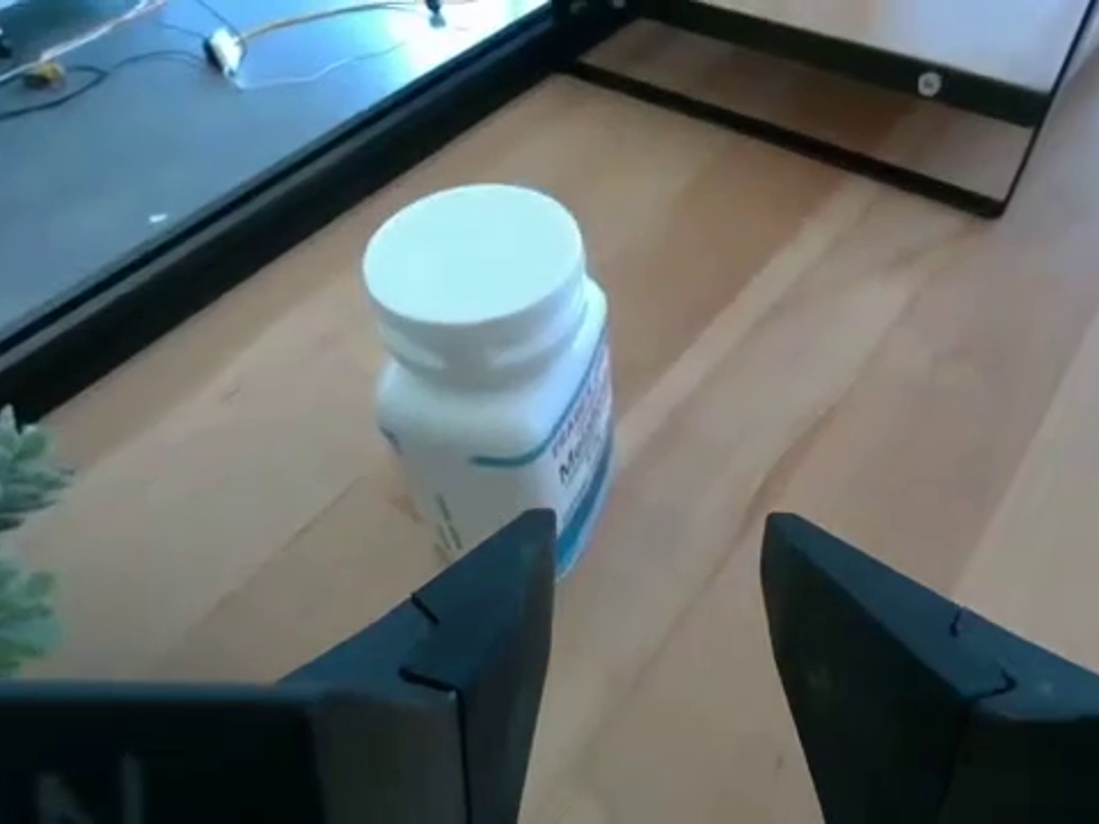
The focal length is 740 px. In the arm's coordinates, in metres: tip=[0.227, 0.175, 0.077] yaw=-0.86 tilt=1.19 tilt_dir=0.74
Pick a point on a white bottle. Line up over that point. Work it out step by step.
White bottle: pixel (491, 369)
Going straight down, the gripper lands at: (663, 751)
Gap right in the picture ≈ -0.028 m
Gap up in the picture ≈ 0.033 m
Picture right, in the arm's axes = (cos(yaw), sin(yaw)) = (cos(-0.86), sin(-0.86)) = (0.652, -0.758)
Picture up, in the arm's axes = (-sin(yaw), cos(yaw)) = (0.758, 0.652)
Move = gap right × picture right + gap up × picture up = -0.028 × (0.652, -0.758) + 0.033 × (0.758, 0.652) = (0.007, 0.043) m
Target = tip + move = (0.227, 0.175) + (0.007, 0.043) = (0.234, 0.218) m
Distance to move = √(0.007² + 0.043²) = 0.044 m
Lined up before moving (within 0.02 m)? 0.044 ≥ 0.02, so no
